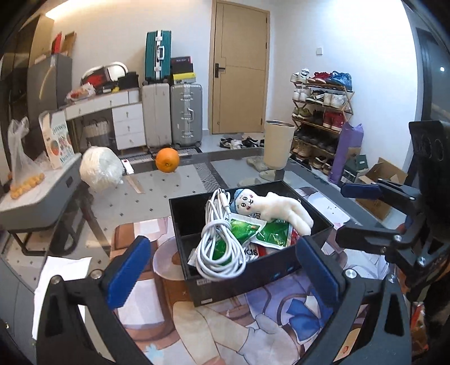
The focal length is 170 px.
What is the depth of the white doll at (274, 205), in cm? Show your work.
True size ≈ 3.5 cm
Endpoints: (269, 222), (278, 195)
Apparent size = sqrt((278 - 269)^2 + (222 - 195)^2) = 28 px
Distance from the camera = focal length * true size / apparent size = 170 * 3.5 / 28 = 21.2 cm
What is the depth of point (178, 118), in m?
1.703
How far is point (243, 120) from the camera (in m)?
2.477
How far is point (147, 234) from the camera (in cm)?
25.2
